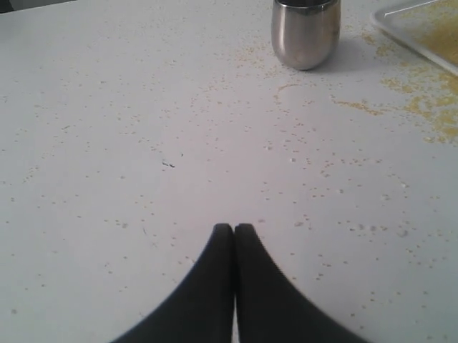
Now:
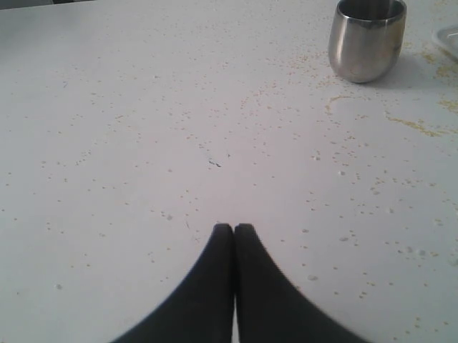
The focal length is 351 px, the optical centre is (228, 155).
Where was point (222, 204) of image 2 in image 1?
[178, 205]
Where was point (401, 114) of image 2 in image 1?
[346, 96]
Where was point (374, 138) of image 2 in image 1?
[322, 123]
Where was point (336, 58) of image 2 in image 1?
[280, 47]
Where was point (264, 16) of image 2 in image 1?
[209, 11]
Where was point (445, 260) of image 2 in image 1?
[394, 232]
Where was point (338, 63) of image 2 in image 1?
[282, 52]
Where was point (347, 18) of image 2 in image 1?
[285, 7]
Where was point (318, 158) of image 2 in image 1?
[269, 148]
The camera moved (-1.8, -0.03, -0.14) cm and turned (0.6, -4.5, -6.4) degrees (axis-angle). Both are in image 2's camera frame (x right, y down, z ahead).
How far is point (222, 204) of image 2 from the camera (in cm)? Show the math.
Match in image 1: (178, 205)
Lens distortion: small
Without the rotation = (178, 205) rotated by (-0.6, 4.5, 6.4) degrees = (200, 204)
Disparity in x = 200 - 222 = -22 px
Pixels from centre = 200 - 228 = -28 px
Depth = (focal length · move right - pixels from centre · move ahead) / disparity = (351 · (-1.8) - (-28) · (-0.14)) / (-22) = (-631.8 - 3.92) / (-22) = -635.72 / (-22) = 28.9 cm
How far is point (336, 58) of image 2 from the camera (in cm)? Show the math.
Match in image 1: (280, 47)
Lens distortion: small
Without the rotation = (280, 47) rotated by (-0.6, 4.5, 6.4) degrees = (320, 57)
Disparity in x = 320 - 336 = -16 px
Pixels from centre = 320 - 228 = 92 px
Depth = (focal length · move right - pixels from centre · move ahead) / disparity = (351 · (-1.8) - 92 · (-0.14)) / (-16) = (-631.8 - (-12.88)) / (-16) = -618.92 / (-16) = 38.7 cm
